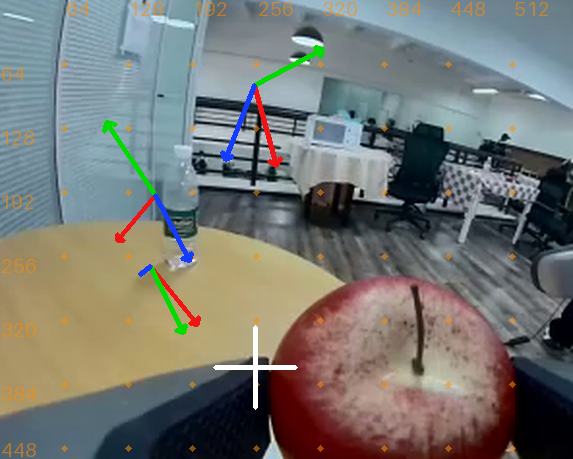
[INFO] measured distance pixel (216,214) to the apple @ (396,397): 2.90 metres.
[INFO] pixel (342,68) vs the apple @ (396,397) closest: The apple @ (396,397).
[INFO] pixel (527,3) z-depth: 2.37 metres.
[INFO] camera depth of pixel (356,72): 4.19 metres.
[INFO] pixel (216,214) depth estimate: 2.88 metres.
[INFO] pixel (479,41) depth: 2.72 metres.
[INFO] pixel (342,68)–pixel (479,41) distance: 2.11 metres.
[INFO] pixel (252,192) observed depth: 3.53 metres.
